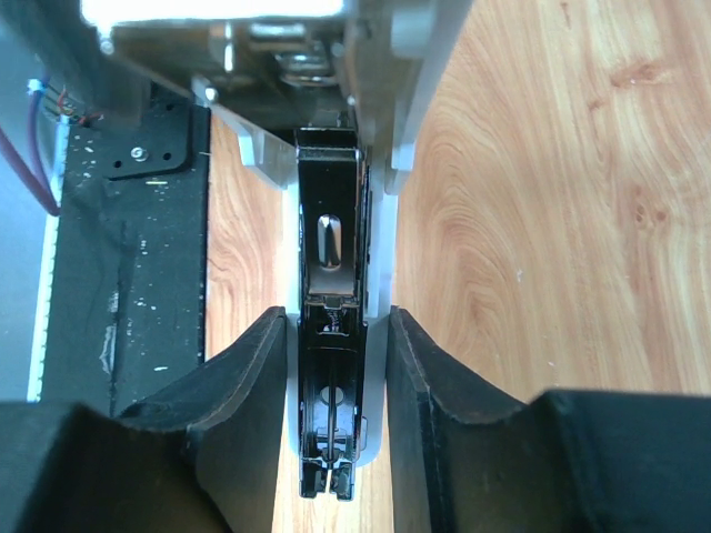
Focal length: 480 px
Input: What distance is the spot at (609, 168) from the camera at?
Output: The spot at (609, 168) sits about 289 millimeters away.
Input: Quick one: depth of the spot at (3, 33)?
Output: Around 404 millimeters.
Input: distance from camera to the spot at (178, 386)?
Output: Looks like 86 millimeters.
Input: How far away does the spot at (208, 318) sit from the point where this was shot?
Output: I'd estimate 311 millimeters.
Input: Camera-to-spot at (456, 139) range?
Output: Somewhere near 310 millimeters.
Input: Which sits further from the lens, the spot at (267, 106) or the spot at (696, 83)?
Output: That would be the spot at (696, 83).
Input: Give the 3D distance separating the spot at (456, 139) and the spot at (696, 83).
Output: approx 143 millimeters
